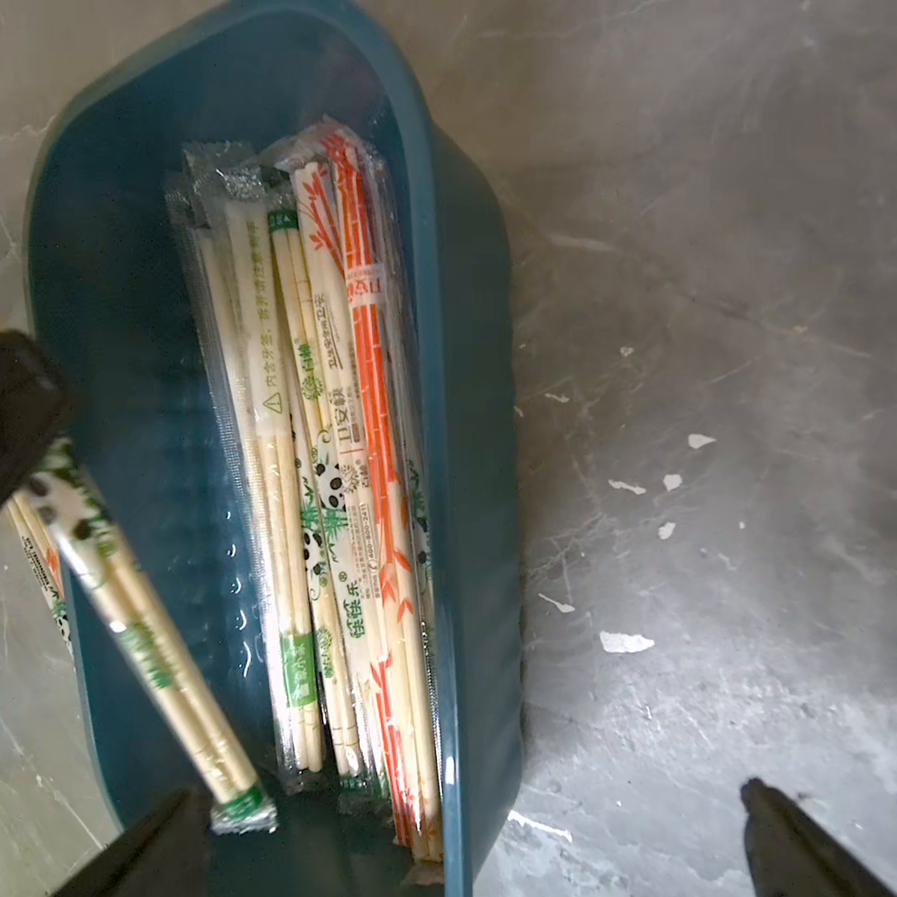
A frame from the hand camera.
What movement along the gripper's own three axes takes its tips to the dark teal plastic tray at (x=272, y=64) (centimetres)? A rough figure will do.
5 cm left, 12 cm up and 11 cm forward.
